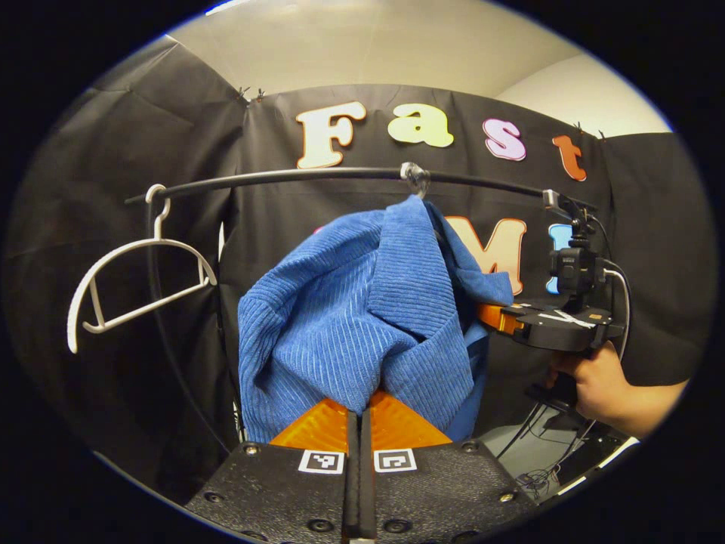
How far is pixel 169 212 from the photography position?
0.458 meters

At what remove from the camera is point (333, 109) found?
720 mm

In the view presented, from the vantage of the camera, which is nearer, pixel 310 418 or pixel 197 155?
pixel 310 418

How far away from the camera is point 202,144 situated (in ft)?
1.695

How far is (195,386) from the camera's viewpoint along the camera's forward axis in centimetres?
57.3

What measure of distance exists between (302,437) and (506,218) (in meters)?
0.812

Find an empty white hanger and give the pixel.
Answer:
(132, 283)

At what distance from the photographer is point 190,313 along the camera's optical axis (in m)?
0.588

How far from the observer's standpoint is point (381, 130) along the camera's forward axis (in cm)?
70.4

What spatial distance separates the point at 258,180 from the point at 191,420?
0.889m

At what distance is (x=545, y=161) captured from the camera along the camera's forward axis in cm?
65.9

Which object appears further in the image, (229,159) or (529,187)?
(229,159)

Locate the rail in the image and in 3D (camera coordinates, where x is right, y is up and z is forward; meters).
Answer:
(298,177), at (-0.076, 0.128, 0.261)

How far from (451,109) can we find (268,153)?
2.325 feet

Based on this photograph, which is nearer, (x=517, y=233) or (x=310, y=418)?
(x=310, y=418)

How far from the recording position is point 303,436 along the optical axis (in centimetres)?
7.7

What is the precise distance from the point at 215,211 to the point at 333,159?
435 mm

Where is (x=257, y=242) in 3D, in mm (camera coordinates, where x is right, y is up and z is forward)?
(-343, 109, 731)

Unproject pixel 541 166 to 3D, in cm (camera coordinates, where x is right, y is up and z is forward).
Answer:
(69.7, 47.0, 66.1)

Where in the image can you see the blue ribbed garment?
(359, 317)
